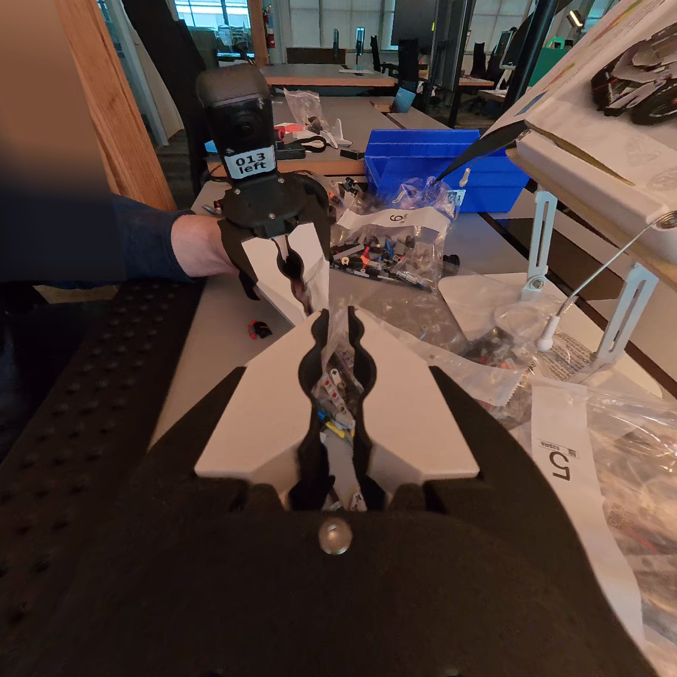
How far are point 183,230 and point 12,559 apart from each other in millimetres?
308

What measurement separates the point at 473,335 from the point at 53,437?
0.397 m

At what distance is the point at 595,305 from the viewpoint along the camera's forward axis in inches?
15.05

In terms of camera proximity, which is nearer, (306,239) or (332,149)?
(306,239)

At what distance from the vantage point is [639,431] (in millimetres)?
216

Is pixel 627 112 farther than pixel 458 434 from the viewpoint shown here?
Yes

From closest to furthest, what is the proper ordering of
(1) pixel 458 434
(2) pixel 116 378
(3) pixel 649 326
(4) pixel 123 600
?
1. (4) pixel 123 600
2. (1) pixel 458 434
3. (2) pixel 116 378
4. (3) pixel 649 326

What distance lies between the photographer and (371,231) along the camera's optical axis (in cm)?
44.8

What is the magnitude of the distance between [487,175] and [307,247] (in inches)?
18.50

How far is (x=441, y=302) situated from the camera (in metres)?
0.380

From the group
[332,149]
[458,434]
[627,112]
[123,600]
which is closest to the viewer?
[123,600]

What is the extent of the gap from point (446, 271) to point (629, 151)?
0.739 ft

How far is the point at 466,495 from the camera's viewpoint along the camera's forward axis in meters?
0.059

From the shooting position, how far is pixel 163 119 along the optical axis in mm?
3750

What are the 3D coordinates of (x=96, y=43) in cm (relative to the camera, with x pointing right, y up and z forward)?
(-43.8, 53.2, 51.3)

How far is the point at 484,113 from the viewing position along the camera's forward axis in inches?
151.80

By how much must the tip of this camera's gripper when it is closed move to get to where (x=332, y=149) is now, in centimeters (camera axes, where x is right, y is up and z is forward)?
(-1.7, 49.9, 61.9)

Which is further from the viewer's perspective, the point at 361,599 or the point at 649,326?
the point at 649,326

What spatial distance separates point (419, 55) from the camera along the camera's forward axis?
4.792m

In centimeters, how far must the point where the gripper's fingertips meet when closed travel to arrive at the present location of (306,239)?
10.8

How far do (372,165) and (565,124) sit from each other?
17.67 inches

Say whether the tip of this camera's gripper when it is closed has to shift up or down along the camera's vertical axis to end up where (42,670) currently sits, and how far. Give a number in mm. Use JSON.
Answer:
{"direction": "down", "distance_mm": 60}

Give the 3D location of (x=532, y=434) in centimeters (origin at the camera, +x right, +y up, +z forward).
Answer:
(15.2, -7.5, 22.2)

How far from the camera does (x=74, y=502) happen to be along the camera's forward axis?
19.4 centimetres

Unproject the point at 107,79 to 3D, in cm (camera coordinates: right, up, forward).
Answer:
(-43.7, 49.0, 53.7)

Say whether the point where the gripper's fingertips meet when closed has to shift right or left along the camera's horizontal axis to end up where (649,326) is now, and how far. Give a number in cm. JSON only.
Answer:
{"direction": "right", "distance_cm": 38.9}
